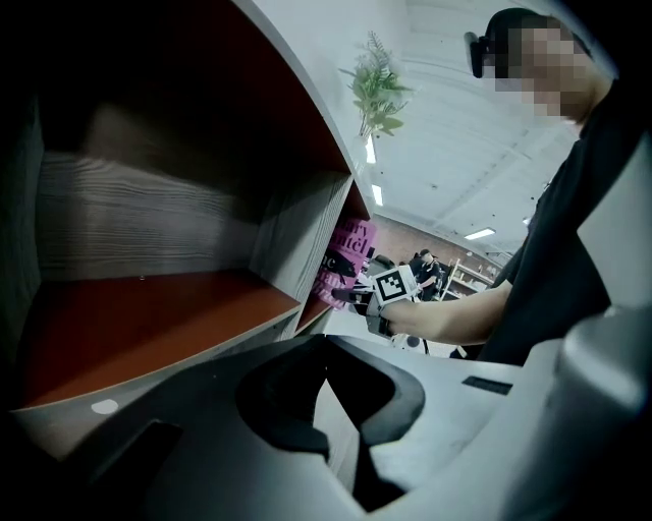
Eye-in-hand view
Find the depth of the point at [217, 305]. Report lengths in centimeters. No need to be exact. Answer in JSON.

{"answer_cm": 14}

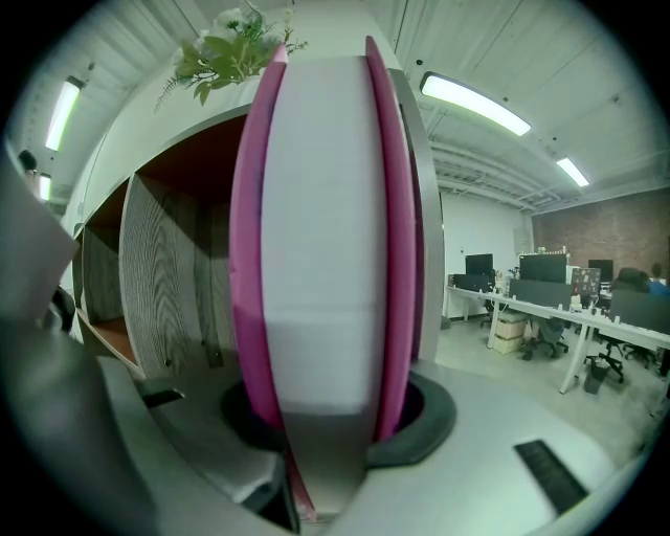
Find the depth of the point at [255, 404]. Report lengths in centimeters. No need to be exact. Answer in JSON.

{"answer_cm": 4}

